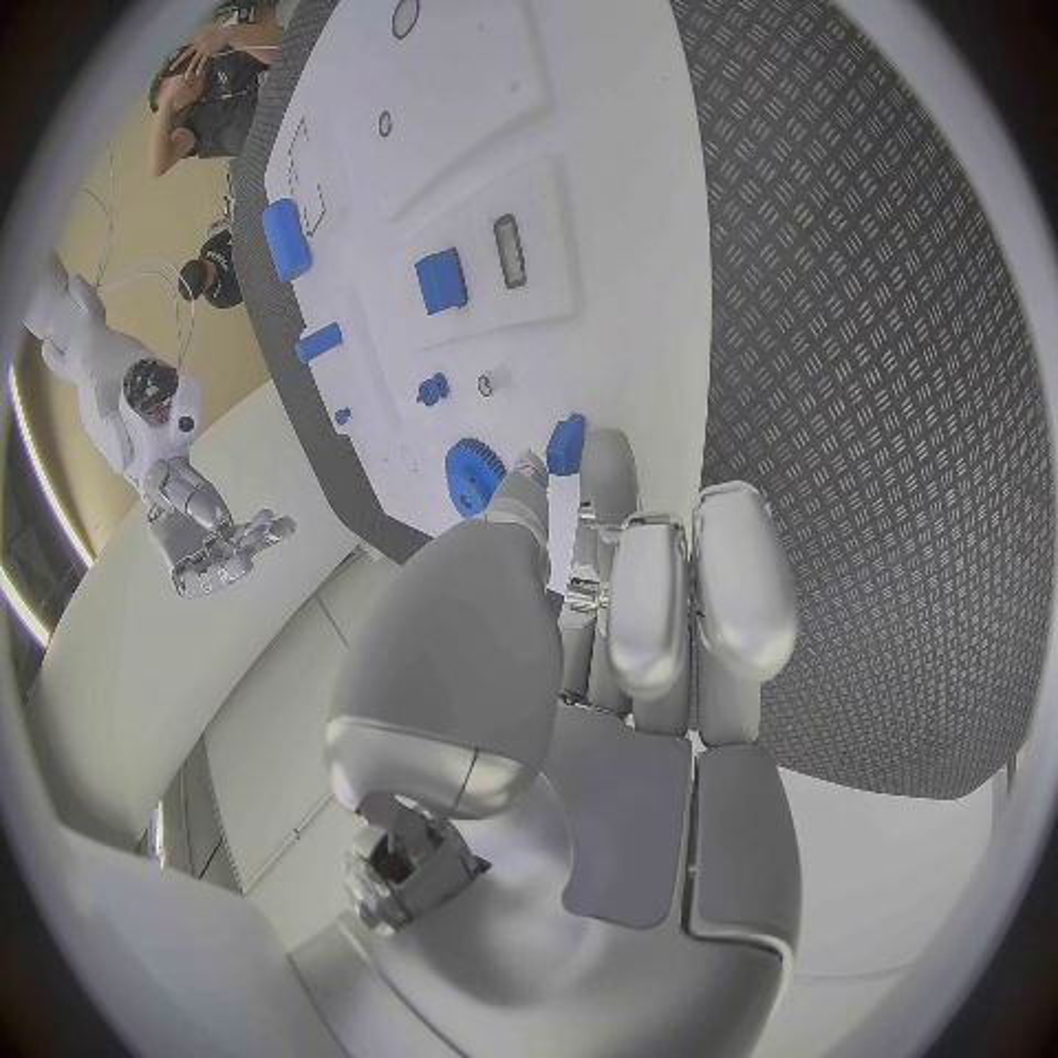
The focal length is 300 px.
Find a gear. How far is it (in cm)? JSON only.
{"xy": [474, 472], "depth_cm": 19.5}
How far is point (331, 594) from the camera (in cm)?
128.1
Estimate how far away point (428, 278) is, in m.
0.112
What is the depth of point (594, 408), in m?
0.134
